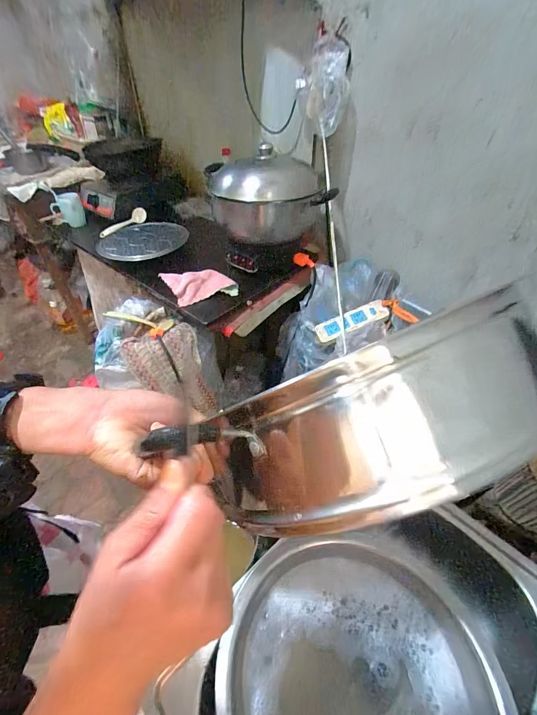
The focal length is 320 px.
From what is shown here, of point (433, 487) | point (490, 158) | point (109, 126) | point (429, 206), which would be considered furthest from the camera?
point (109, 126)

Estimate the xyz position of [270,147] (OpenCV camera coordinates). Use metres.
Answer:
(-0.003, -0.523, 0.869)

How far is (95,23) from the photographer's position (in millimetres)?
1327

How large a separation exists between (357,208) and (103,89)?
1306 millimetres

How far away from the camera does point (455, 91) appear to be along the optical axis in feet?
2.70

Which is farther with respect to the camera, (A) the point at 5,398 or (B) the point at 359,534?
(B) the point at 359,534

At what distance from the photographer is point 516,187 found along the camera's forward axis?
2.659 ft

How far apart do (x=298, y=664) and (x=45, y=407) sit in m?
0.51

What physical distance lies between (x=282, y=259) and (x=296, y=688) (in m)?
0.93

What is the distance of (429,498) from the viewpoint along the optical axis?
18.0 centimetres

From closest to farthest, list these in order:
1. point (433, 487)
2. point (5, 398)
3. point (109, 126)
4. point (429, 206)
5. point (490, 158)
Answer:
1. point (433, 487)
2. point (5, 398)
3. point (490, 158)
4. point (429, 206)
5. point (109, 126)

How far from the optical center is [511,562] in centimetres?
49.5

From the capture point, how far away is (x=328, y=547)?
19.90 inches

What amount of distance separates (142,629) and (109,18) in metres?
1.83

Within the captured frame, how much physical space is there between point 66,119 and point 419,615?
7.141 ft

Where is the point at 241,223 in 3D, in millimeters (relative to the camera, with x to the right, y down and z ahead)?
(-79, -351, 895)

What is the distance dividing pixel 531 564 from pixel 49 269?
7.118 ft

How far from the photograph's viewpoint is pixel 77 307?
1.78 meters

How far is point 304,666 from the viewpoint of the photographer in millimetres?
427

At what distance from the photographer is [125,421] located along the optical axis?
233mm

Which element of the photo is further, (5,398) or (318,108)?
(318,108)

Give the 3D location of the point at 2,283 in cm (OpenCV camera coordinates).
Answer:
(-168.4, -44.6, 194.1)

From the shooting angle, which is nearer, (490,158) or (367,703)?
(367,703)
